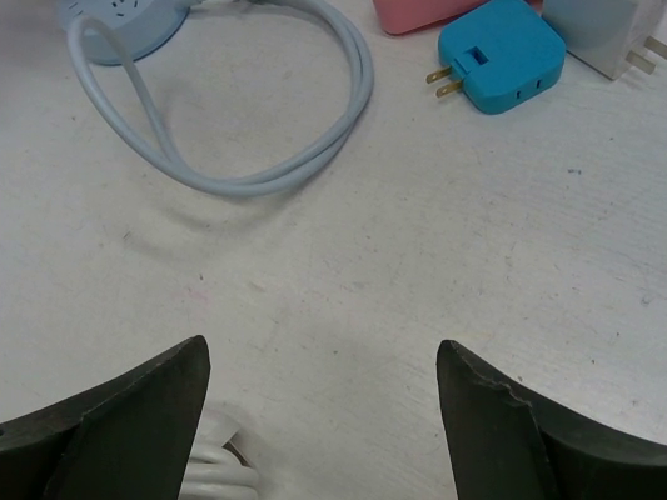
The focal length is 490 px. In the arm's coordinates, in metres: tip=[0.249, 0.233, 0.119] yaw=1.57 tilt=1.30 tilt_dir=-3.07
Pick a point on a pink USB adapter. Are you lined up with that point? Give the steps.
Pink USB adapter: at (404, 11)
Going straight down, the gripper lands at: (381, 411)
Error right in the image ~ 0.027 m
Error up in the image ~ 0.240 m
Image right, in the arm's axes = (cos(yaw), sin(yaw)) = (cos(1.57), sin(1.57)) = (0.001, 1.000)
Image up, in the arm's axes = (-sin(yaw), cos(yaw)) = (-1.000, 0.001)
Move = error right * image right + error up * image up = 0.027 * (0.001, 1.000) + 0.240 * (-1.000, 0.001) = (-0.240, 0.027) m
New position = tip + move = (0.249, 0.233) + (-0.240, 0.027) = (0.009, 0.260) m
Distance to move = sqrt((-0.240)**2 + 0.027**2) = 0.242 m
Lined up (within 0.02 m)? 0.242 >= 0.02, so no
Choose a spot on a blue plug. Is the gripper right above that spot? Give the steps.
Blue plug: at (501, 55)
Going straight down, the gripper lands at: (381, 411)
Error right in the image ~ 0.079 m
Error up in the image ~ 0.193 m
Image right, in the arm's axes = (cos(yaw), sin(yaw)) = (cos(1.57), sin(1.57)) = (0.001, 1.000)
Image up, in the arm's axes = (-sin(yaw), cos(yaw)) = (-1.000, 0.001)
Move = error right * image right + error up * image up = 0.079 * (0.001, 1.000) + 0.193 * (-1.000, 0.001) = (-0.193, 0.079) m
New position = tip + move = (0.249, 0.233) + (-0.193, 0.079) = (0.056, 0.312) m
Distance to move = sqrt((-0.193)**2 + 0.079**2) = 0.209 m
Lined up (within 0.02 m)? 0.209 >= 0.02, so no
